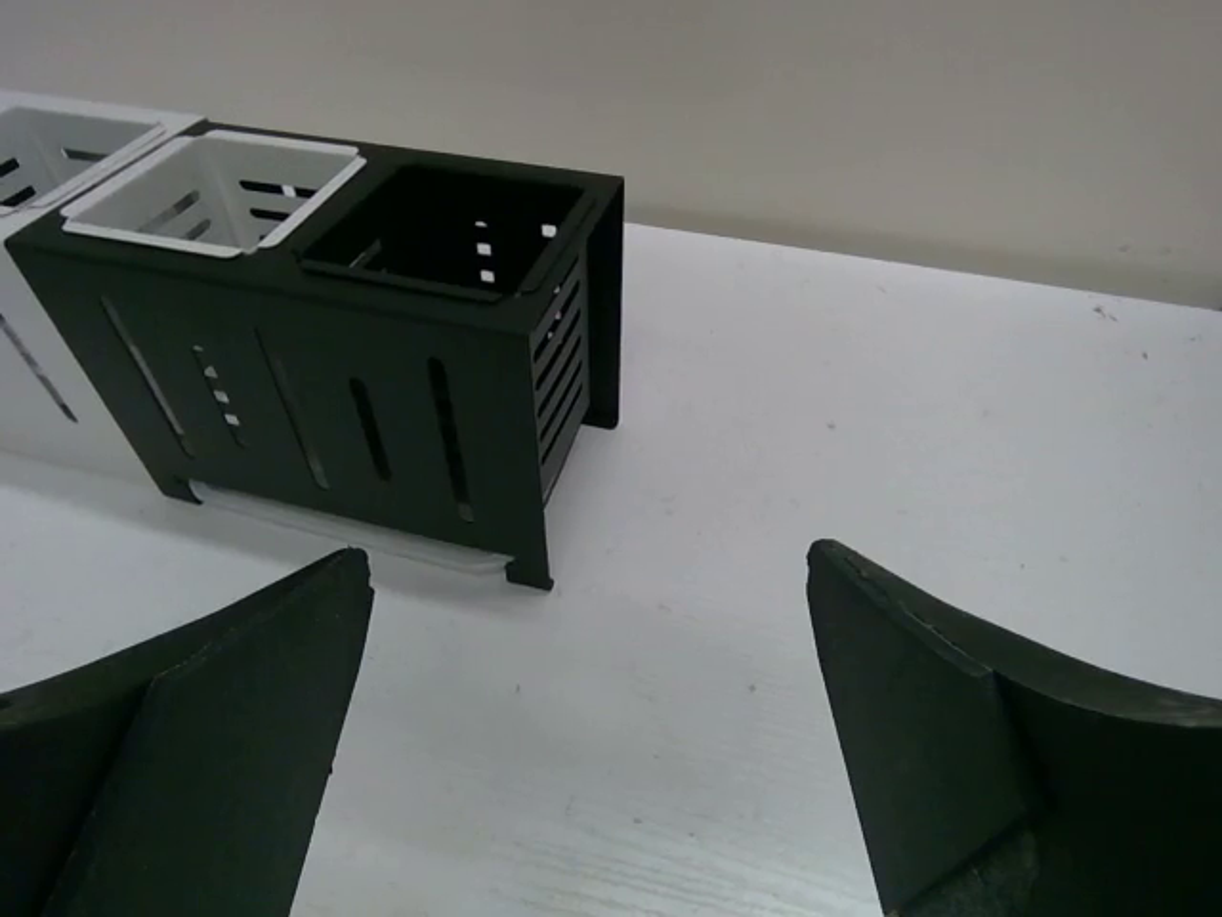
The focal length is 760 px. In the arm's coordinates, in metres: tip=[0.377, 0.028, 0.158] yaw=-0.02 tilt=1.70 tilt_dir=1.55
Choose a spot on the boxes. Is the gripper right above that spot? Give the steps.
Boxes: at (363, 402)
Spot straight below the gripper: (592, 837)
Gap right in the picture ≈ -0.079 m
Gap up in the picture ≈ 0.106 m
Picture right, in the arm's axes = (cos(yaw), sin(yaw)) = (cos(-0.02), sin(-0.02)) = (1.000, -0.020)
Picture up, in the arm's axes = (-sin(yaw), cos(yaw)) = (0.020, 1.000)
Move = gap right × picture right + gap up × picture up = -0.079 × (1.000, -0.020) + 0.106 × (0.020, 1.000) = (-0.077, 0.108) m
Goal = tip + move = (0.377, 0.028) + (-0.077, 0.108) = (0.300, 0.136) m
Length of the move = √((-0.077)² + 0.108²) = 0.133 m
Lined up (within 0.02 m)? 0.133 ≥ 0.02, so no
